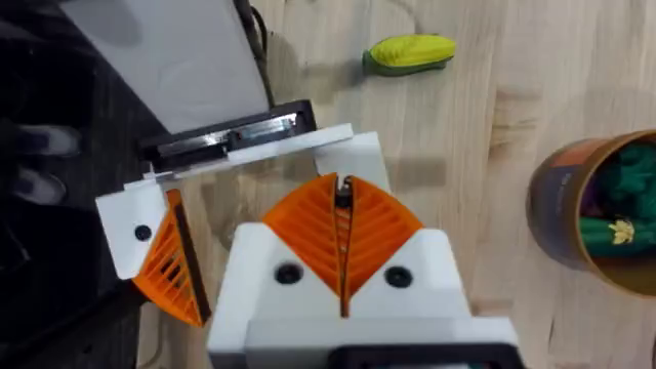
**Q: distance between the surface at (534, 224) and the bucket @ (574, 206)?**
10.4 centimetres.

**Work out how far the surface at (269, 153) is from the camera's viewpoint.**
21.4 centimetres.

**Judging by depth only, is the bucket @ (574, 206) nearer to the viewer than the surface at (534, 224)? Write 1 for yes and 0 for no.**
1

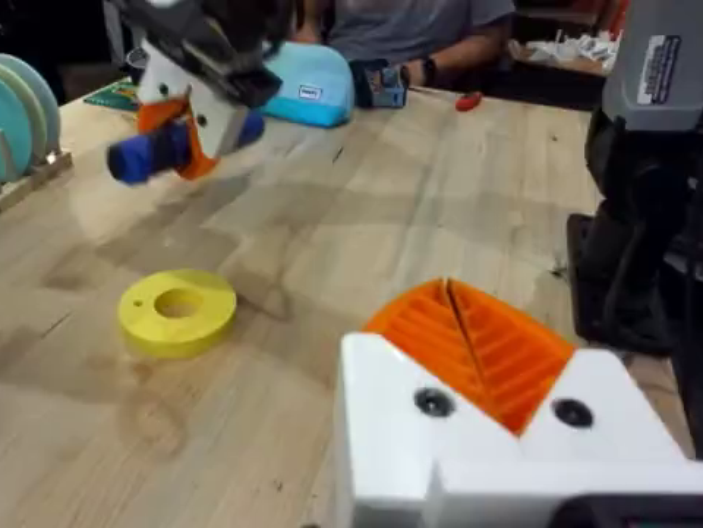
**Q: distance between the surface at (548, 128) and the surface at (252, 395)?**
66.7 centimetres.

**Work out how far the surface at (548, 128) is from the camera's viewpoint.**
83.3 centimetres.

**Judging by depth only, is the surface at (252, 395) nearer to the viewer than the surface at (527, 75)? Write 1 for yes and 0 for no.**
1

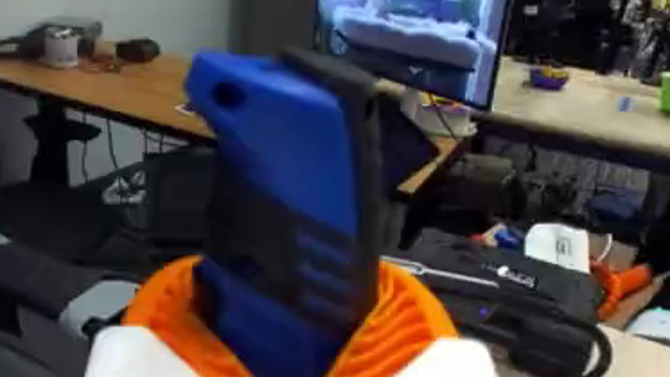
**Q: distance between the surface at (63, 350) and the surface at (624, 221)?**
266.8 centimetres.

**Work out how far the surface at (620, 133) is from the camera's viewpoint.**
199.3 centimetres.

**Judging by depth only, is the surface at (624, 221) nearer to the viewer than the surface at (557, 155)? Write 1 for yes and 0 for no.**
1

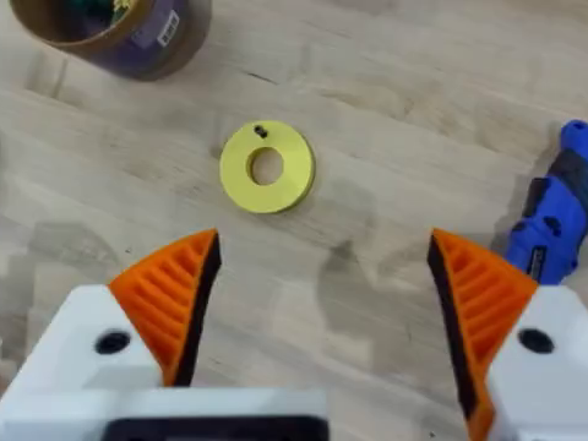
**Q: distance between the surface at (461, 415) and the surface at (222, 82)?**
38.7 centimetres.

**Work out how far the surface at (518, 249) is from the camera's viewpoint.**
35.5 centimetres.

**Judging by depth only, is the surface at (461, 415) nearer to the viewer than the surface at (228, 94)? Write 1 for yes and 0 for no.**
1

